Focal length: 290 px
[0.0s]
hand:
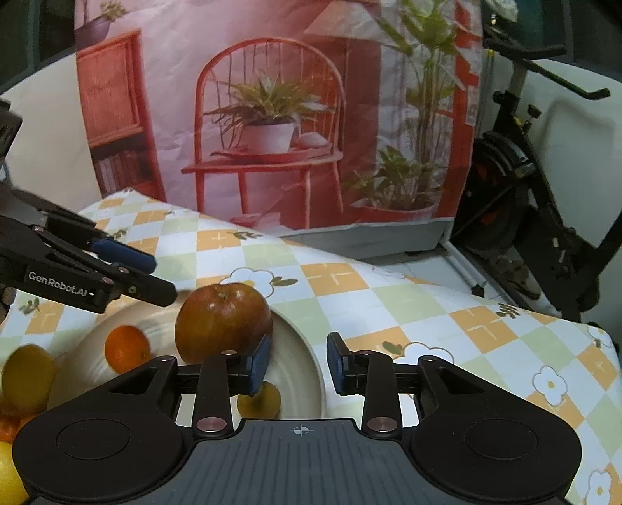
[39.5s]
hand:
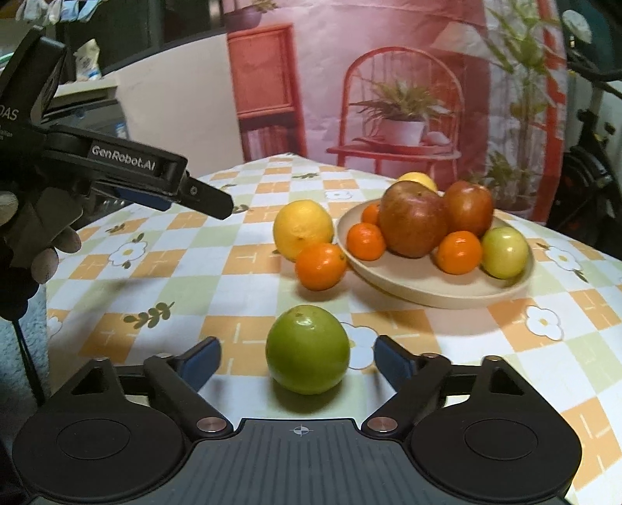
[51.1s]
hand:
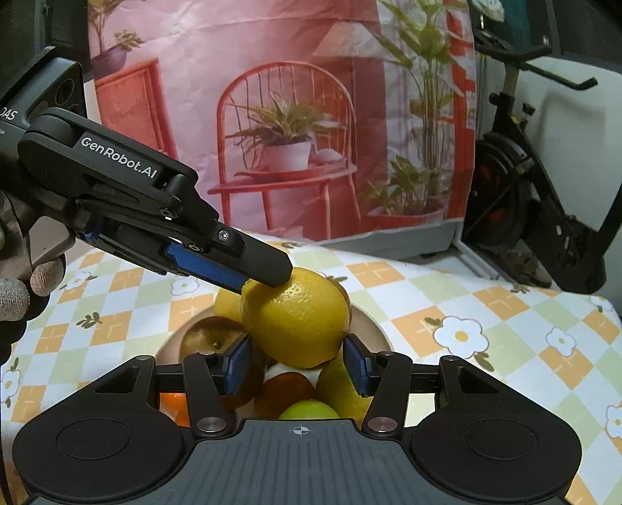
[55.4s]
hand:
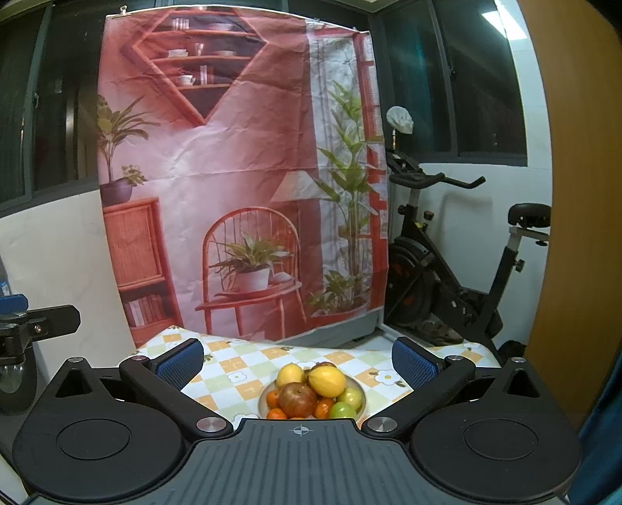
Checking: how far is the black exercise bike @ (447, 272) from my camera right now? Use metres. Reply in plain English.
Around 1.245 m.
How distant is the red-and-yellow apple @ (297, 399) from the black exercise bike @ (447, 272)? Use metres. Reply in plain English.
Straight line: 1.083 m.
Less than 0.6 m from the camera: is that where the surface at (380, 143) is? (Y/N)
N
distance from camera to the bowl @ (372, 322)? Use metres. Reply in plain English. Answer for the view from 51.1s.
Approximately 0.235 m.
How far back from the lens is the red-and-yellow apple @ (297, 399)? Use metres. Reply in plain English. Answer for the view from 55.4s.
Approximately 0.446 m.
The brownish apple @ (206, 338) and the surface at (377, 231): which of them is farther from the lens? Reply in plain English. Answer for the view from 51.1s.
My answer is the surface at (377, 231).
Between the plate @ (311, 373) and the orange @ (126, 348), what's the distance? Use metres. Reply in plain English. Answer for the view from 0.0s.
roughly 0.132 m
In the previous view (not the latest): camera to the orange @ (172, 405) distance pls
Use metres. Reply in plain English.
Close to 0.177 m.
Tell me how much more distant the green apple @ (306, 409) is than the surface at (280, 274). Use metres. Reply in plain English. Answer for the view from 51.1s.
By about 0.022 m.
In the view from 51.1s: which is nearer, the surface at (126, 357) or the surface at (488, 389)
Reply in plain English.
It's the surface at (488, 389).
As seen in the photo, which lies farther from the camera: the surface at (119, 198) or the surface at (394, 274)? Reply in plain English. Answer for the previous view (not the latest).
The surface at (394, 274) is further away.
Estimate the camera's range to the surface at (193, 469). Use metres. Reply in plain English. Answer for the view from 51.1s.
It's roughly 0.043 m from the lens.
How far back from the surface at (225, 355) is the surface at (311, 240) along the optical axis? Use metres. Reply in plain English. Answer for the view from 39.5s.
Something like 0.051 m.
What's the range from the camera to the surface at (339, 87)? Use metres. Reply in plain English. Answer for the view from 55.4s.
The depth is 1.114 m.
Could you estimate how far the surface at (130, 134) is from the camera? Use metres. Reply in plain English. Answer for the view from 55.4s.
The camera is 0.796 m from the surface at (130, 134).
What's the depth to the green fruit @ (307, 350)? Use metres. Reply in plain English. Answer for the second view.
Its depth is about 0.133 m.
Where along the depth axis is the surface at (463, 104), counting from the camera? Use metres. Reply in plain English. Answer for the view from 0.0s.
Somewhere near 0.740 m.
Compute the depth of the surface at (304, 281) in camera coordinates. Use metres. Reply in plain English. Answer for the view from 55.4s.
1.280 m from the camera.
